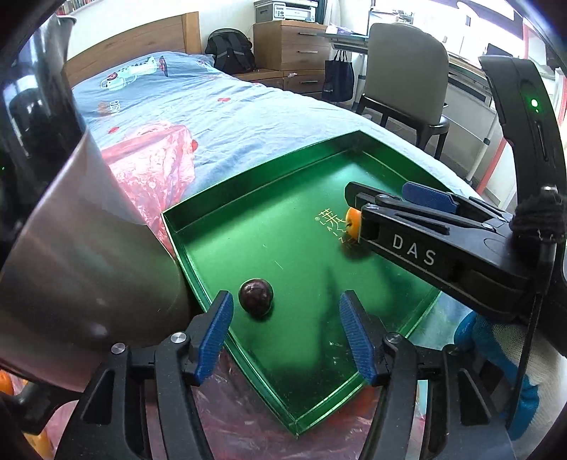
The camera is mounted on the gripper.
Give the depth of the spot at pixel (x=392, y=277) relative to the camera.
1: 184 millimeters
2: 317 millimeters
Answer: 1
How far away does the spot at pixel (x=280, y=366) sit from the point where this was shot?
1: 271 millimeters
2: 143 millimeters
Answer: 2
Which is farther out, the spot at pixel (x=156, y=271) or the spot at pixel (x=398, y=182)?
1: the spot at pixel (x=156, y=271)
2: the spot at pixel (x=398, y=182)
Answer: 2
what is distance between the spot at pixel (x=392, y=277) and the spot at pixel (x=398, y=182)
1: 86 millimeters
2: 152 millimeters
Answer: 2
